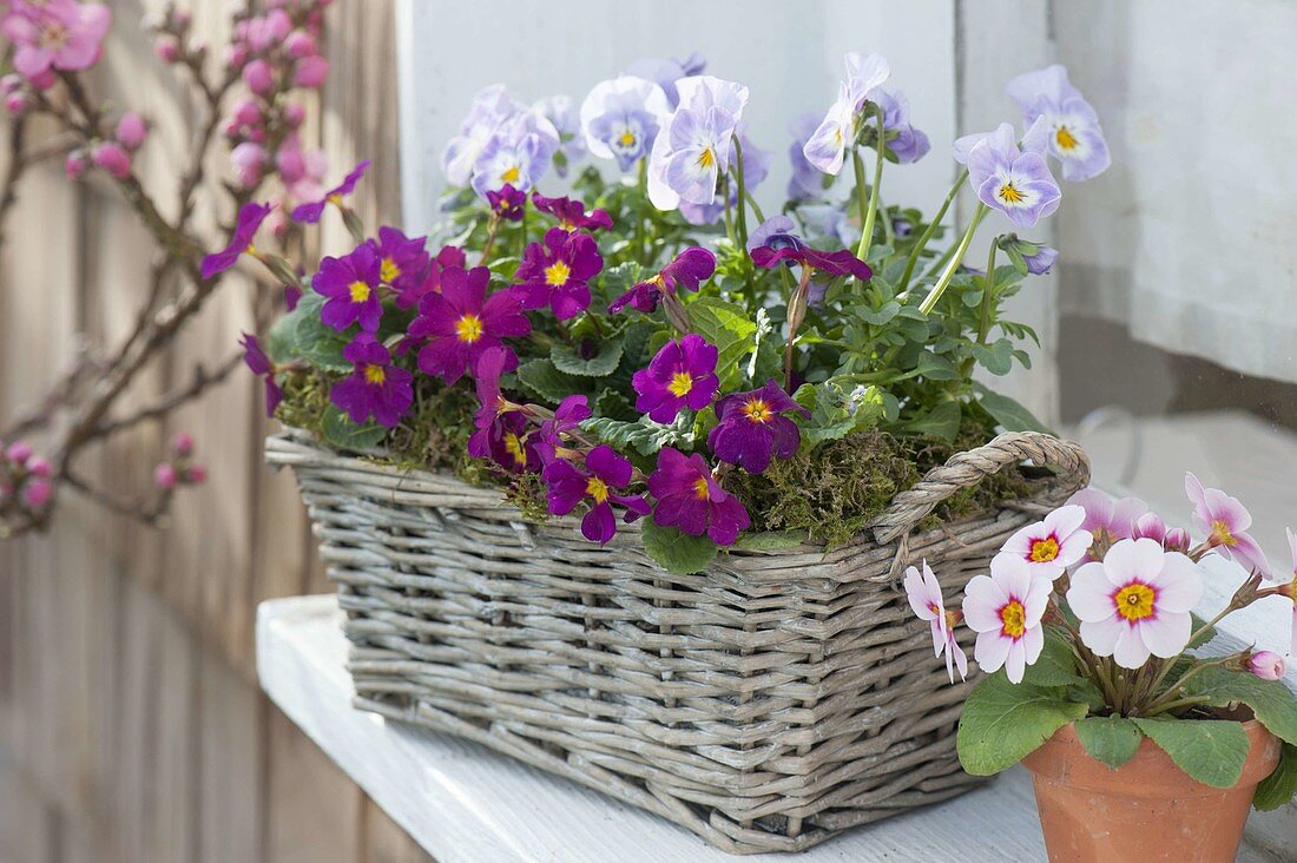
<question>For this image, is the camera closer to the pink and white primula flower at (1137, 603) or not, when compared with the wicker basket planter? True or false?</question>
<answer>true</answer>
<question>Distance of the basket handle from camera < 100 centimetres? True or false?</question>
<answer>true</answer>
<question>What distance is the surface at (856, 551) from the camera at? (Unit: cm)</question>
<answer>71.3 centimetres</answer>
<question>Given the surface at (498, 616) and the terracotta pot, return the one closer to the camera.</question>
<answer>the terracotta pot</answer>
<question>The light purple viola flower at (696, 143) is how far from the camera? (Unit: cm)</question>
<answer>75.1 centimetres</answer>
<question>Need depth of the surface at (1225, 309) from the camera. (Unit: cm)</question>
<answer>83.9 centimetres</answer>
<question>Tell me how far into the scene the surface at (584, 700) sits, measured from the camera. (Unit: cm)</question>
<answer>80.2 centimetres</answer>
